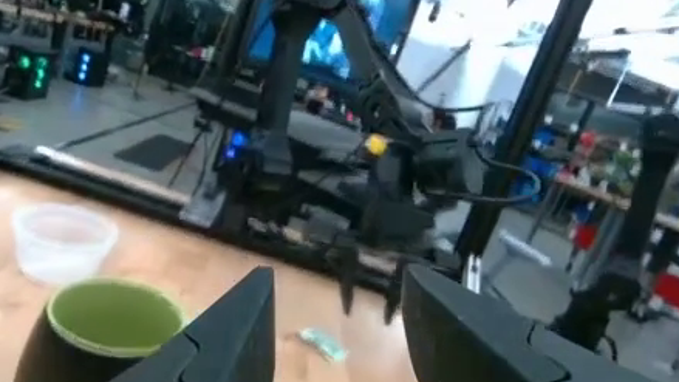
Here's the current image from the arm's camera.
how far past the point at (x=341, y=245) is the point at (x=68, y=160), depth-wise 23.6cm
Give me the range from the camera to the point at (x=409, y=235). 57.3cm
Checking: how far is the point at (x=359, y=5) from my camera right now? 67.6cm
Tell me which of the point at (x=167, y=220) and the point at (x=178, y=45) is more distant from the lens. the point at (x=178, y=45)
